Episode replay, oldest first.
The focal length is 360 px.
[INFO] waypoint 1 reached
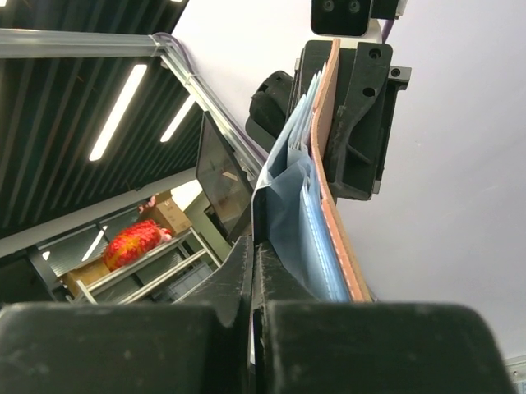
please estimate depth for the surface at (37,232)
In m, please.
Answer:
Approx. 3.68 m
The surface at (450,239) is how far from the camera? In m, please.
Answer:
Approx. 0.62 m
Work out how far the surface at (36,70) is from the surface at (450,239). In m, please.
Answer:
Approx. 2.46 m
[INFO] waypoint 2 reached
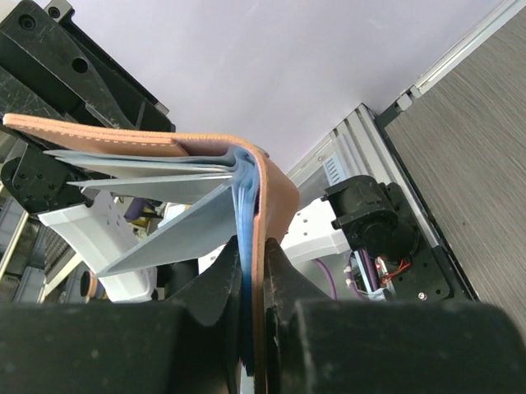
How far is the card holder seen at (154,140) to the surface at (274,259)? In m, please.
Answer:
Approx. 0.06 m
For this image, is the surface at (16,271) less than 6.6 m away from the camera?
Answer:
Yes
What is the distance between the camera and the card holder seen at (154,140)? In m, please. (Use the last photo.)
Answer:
Approx. 0.12 m
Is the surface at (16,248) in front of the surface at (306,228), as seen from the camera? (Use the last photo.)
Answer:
No
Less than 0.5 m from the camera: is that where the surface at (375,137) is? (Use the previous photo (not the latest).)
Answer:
Yes
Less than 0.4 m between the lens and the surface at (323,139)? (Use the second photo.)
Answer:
No
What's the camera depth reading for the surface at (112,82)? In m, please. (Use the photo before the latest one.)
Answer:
Approx. 2.68 m
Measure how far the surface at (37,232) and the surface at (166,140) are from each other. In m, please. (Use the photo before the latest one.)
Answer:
Approx. 1.68 m
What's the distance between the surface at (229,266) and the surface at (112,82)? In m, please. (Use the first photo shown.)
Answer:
Approx. 2.95 m
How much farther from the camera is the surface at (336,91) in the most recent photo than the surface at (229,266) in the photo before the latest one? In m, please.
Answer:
0.58 m
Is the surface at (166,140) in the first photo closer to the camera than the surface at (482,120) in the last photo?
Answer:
No
